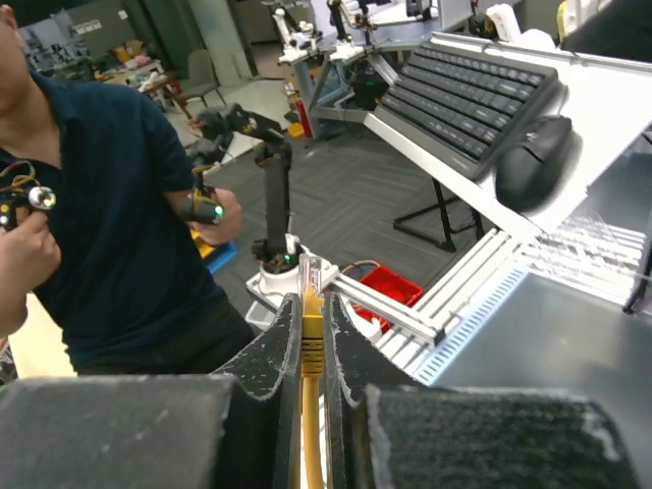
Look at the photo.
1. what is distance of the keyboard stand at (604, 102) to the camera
0.4 m
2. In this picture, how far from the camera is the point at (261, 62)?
5.2 m
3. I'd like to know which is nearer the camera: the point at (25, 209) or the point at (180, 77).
the point at (25, 209)
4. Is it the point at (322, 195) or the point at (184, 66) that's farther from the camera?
the point at (184, 66)
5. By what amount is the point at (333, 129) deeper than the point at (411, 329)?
3.0 m
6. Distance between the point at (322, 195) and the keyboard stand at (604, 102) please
2.5 m
